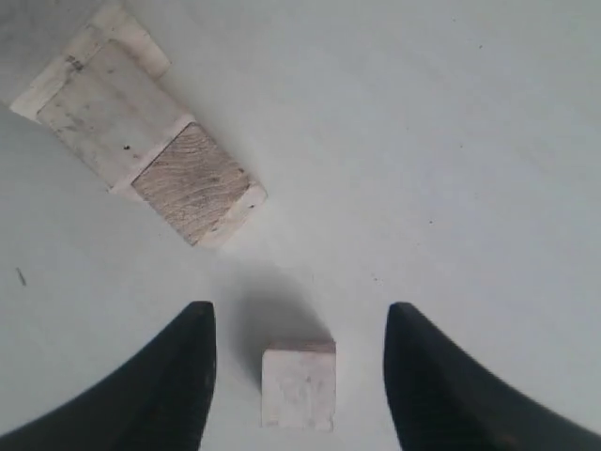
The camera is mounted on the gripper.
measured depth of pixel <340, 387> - 28.1 cm
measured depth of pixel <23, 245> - 31.1 cm
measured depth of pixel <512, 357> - 27.4 cm
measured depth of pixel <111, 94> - 24.5 cm
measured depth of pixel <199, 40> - 31.3 cm
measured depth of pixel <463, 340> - 27.7 cm
